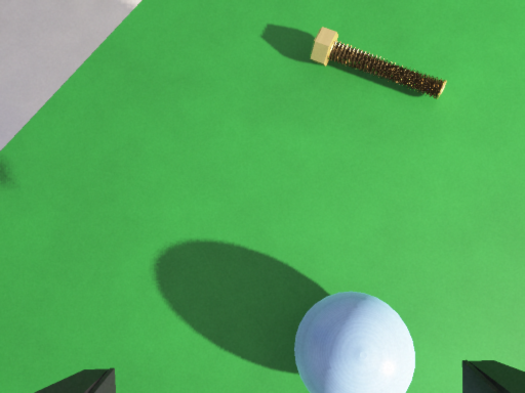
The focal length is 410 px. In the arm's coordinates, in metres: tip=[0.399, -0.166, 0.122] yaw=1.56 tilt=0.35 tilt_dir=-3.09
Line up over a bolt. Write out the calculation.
Bolt: pixel (366, 63)
Spot straight below the gripper: (286, 353)
Offset right in the picture ≈ 0.053 m
Offset up in the picture ≈ 0.157 m
Picture right, in the arm's axes = (cos(yaw), sin(yaw)) = (cos(1.56), sin(1.56)) = (0.011, 1.000)
Picture up, in the arm's axes = (-sin(yaw), cos(yaw)) = (-1.000, 0.011)
Move = offset right · picture right + offset up · picture up = 0.053 · (0.011, 1.000) + 0.157 · (-1.000, 0.011) = (-0.156, 0.055) m
New position = tip + move = (0.399, -0.166) + (-0.156, 0.055) = (0.243, -0.111) m
Length of the move = √((-0.156)² + 0.055²) = 0.165 m
Lined up before moving (within 0.02 m)? 0.165 ≥ 0.02, so no
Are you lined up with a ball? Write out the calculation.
Ball: pixel (354, 346)
Spot straight below the gripper: (286, 353)
Offset right in the picture ≈ 0.026 m
Offset up in the picture ≈ 0.005 m
Picture right, in the arm's axes = (cos(yaw), sin(yaw)) = (cos(1.56), sin(1.56)) = (0.011, 1.000)
Picture up, in the arm's axes = (-sin(yaw), cos(yaw)) = (-1.000, 0.011)
Move = offset right · picture right + offset up · picture up = 0.026 · (0.011, 1.000) + 0.005 · (-1.000, 0.011) = (-0.005, 0.026) m
New position = tip + move = (0.399, -0.166) + (-0.005, 0.026) = (0.394, -0.140) m
Length of the move = √((-0.005)² + 0.026²) = 0.026 m
Lined up (within 0.02 m)? 0.026 ≥ 0.02, so no
